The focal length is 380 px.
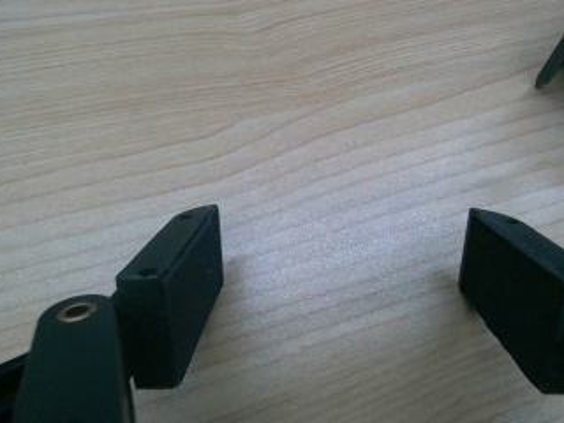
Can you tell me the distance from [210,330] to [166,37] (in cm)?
12.2

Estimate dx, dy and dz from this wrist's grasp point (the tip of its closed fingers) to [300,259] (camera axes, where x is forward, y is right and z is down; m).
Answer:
(0.001, -0.011, 0.007)

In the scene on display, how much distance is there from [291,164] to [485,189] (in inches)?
2.54

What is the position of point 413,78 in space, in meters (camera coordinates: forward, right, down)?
(0.146, 0.051, -0.052)

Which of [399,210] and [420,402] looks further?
[399,210]

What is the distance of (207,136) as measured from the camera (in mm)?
136

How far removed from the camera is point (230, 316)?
106 mm

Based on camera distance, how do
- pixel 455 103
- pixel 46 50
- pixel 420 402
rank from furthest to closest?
pixel 46 50
pixel 455 103
pixel 420 402

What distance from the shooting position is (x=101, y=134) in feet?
0.452

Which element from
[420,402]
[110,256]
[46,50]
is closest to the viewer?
[420,402]

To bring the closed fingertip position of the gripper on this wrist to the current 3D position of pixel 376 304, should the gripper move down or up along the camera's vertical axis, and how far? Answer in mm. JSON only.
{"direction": "down", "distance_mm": 18}

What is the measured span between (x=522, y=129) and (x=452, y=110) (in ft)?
0.084

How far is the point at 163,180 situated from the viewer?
0.420 ft

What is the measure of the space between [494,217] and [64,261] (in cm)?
11.7

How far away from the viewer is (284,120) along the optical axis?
138mm

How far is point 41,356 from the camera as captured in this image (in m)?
0.054

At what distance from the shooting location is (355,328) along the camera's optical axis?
0.103 meters

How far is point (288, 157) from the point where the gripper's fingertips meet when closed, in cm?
3.4

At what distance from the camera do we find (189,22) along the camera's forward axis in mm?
166

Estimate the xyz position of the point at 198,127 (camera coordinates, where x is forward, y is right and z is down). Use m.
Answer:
(0.138, -0.030, -0.030)

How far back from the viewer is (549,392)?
6.5cm

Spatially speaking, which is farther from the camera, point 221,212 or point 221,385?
point 221,212

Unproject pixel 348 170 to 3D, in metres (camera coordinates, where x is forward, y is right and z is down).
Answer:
(0.127, 0.022, -0.014)

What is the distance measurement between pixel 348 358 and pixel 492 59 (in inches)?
5.18

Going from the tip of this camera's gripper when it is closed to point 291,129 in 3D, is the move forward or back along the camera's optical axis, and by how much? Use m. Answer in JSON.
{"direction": "forward", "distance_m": 0.024}

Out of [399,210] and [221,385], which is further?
[399,210]
